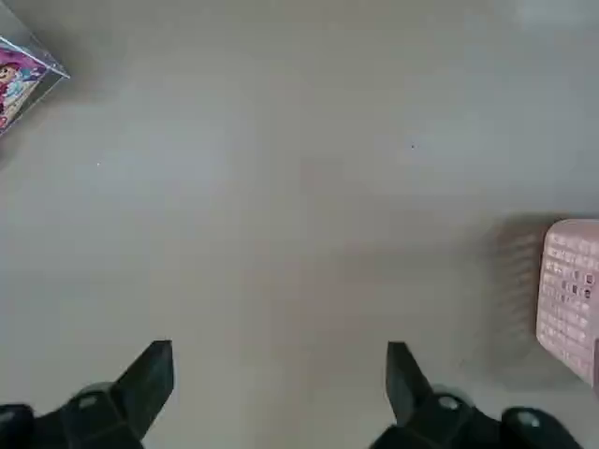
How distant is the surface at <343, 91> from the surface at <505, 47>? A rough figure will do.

0.27 metres

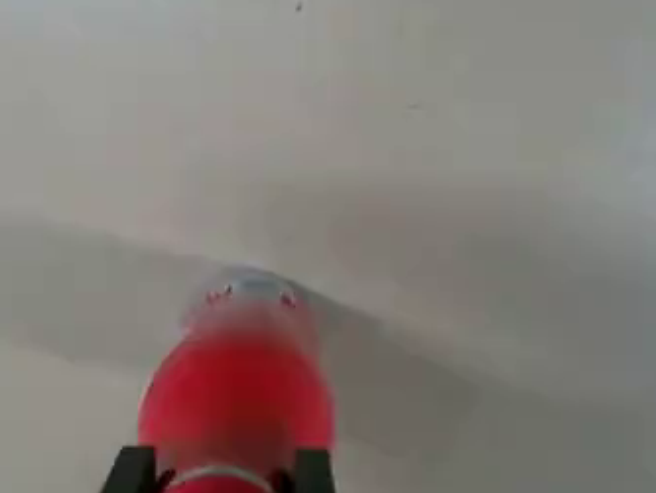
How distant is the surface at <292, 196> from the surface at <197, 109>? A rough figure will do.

0.05 metres

